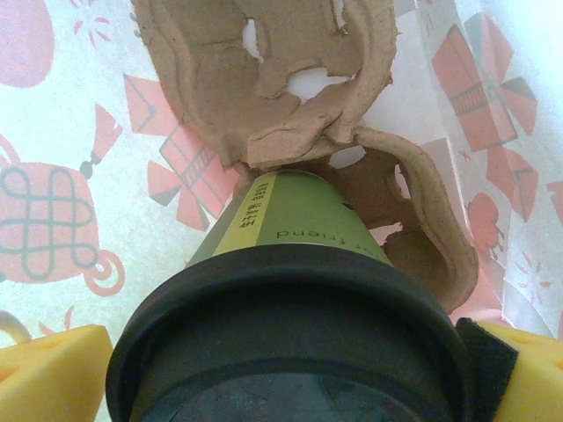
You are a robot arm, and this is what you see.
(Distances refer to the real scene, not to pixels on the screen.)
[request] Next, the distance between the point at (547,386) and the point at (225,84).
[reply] Approximately 16.2cm.
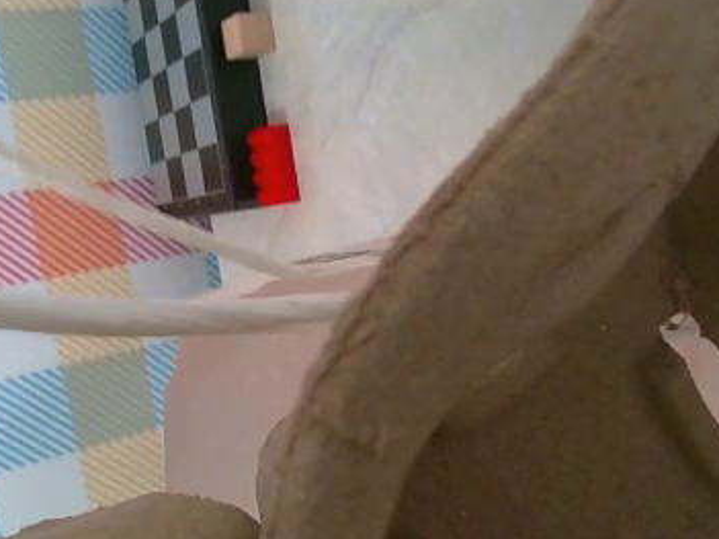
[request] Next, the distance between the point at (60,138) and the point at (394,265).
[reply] Approximately 79.3cm.
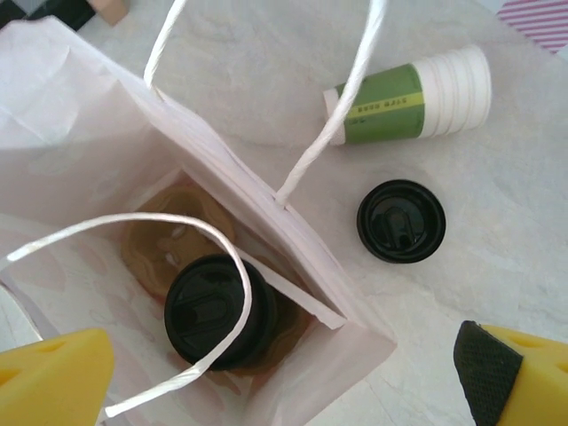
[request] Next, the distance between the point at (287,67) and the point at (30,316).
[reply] Approximately 38.0cm.
